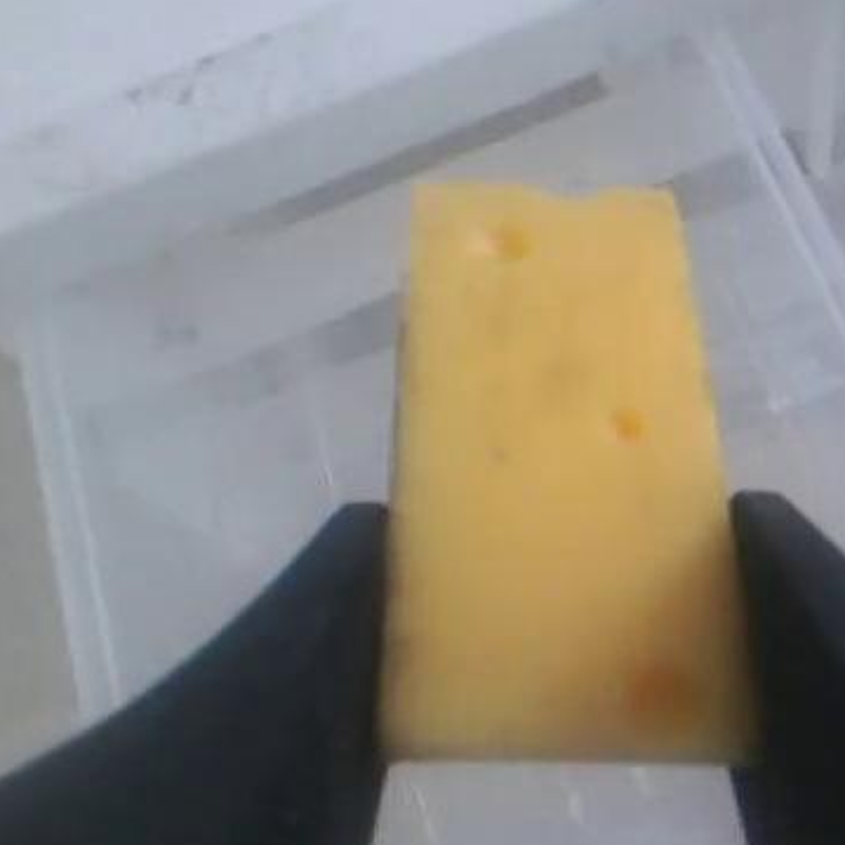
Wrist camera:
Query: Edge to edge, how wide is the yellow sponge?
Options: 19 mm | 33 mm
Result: 33 mm
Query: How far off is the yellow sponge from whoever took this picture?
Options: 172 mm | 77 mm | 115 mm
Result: 115 mm
